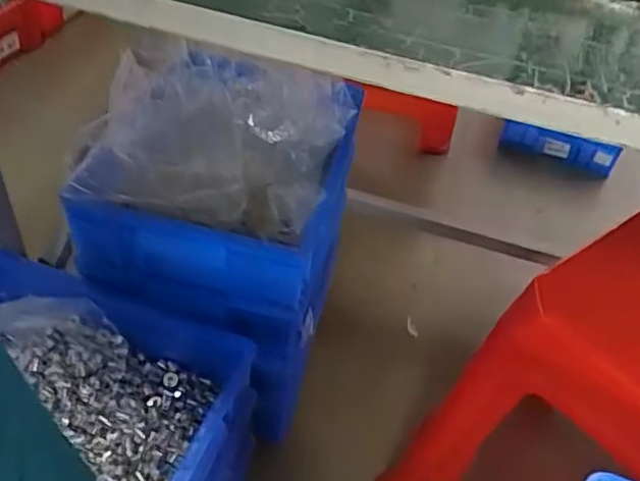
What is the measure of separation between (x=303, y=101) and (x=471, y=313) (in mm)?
520

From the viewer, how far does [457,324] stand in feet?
3.744

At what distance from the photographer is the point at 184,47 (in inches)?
34.43

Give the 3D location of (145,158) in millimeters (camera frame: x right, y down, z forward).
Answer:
(-214, -100, 753)

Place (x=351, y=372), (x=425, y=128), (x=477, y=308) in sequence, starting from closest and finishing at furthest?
1. (x=477, y=308)
2. (x=351, y=372)
3. (x=425, y=128)

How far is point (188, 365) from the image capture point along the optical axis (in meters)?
0.743

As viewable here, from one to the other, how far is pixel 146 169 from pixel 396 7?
427 millimetres

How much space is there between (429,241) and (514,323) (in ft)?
1.718

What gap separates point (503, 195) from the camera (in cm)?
157.7

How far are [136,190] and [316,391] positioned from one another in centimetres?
70.9

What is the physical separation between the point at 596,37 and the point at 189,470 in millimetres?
516

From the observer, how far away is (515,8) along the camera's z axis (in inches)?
17.57

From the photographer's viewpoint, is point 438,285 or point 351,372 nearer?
point 438,285

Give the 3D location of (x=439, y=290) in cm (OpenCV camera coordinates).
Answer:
(22.2, 9.3, 113.9)

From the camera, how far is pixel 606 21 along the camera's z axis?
447 millimetres

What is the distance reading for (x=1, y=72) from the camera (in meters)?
1.478

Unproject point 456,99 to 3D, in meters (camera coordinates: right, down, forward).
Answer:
(0.074, -0.077, 0.334)

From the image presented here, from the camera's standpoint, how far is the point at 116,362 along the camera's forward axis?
726 mm

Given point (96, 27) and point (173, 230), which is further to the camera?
point (96, 27)

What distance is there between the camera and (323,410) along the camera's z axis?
1.290 meters

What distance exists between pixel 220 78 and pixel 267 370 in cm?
41.4

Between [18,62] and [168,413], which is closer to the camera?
[168,413]

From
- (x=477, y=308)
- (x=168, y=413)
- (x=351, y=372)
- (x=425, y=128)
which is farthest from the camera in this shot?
(x=425, y=128)
